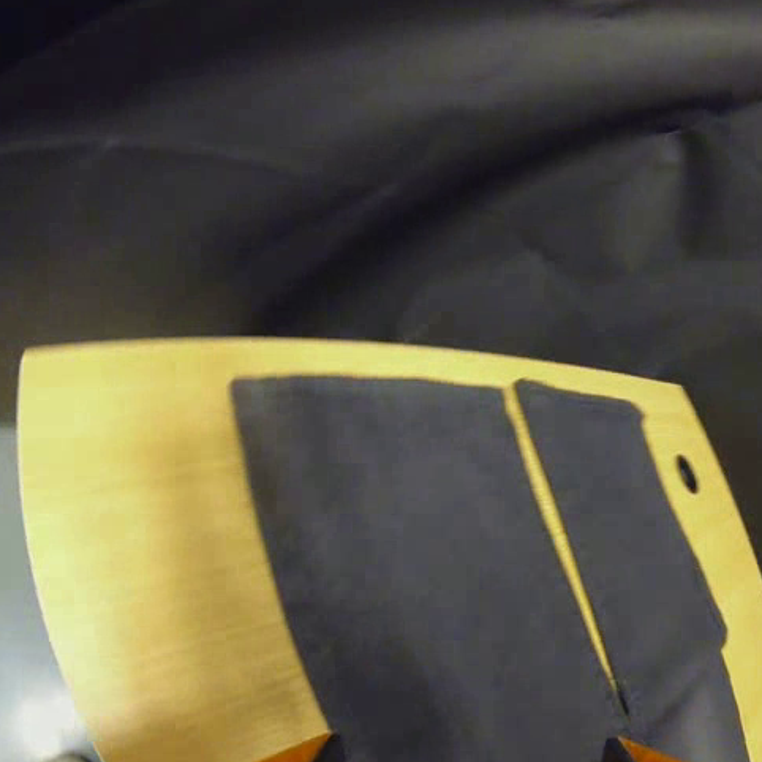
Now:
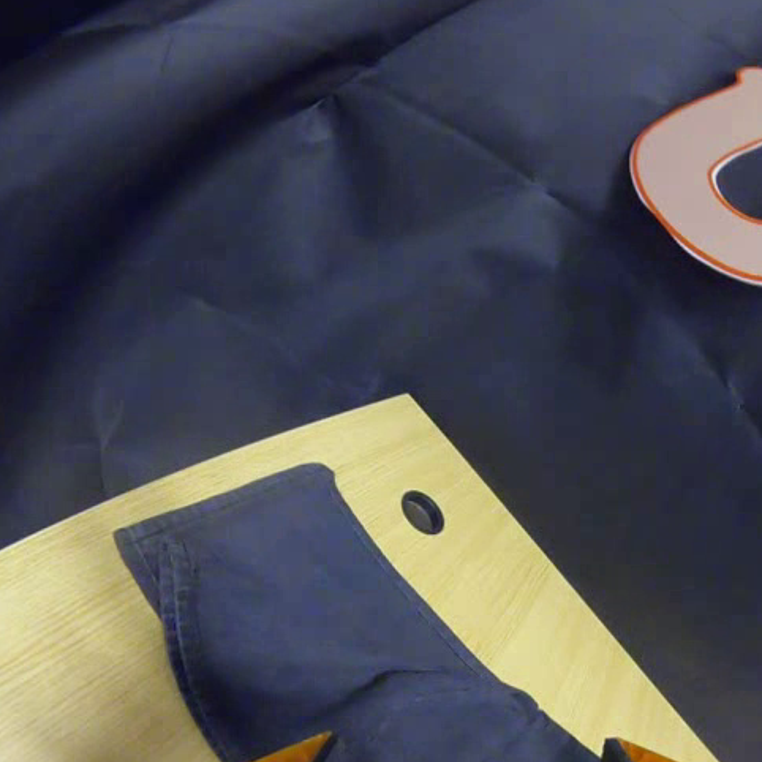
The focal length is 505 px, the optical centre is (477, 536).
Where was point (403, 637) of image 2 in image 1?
[657, 556]
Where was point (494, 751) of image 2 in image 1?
[704, 677]
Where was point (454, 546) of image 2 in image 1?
[703, 509]
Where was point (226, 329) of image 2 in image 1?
[545, 285]
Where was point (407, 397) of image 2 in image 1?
[679, 387]
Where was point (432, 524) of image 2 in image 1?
[690, 485]
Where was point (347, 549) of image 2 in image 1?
[643, 476]
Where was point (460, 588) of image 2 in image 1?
[701, 546]
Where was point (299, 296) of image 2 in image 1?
[617, 278]
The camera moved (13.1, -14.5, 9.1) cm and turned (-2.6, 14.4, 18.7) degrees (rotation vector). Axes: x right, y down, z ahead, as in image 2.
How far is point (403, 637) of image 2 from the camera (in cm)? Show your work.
Same point in image 1: (657, 556)
Lens distortion: too large to triangulate
Depth: about 44.2 cm
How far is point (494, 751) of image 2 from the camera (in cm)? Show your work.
Same point in image 1: (704, 677)
Lens distortion: too large to triangulate
Depth: about 42.5 cm
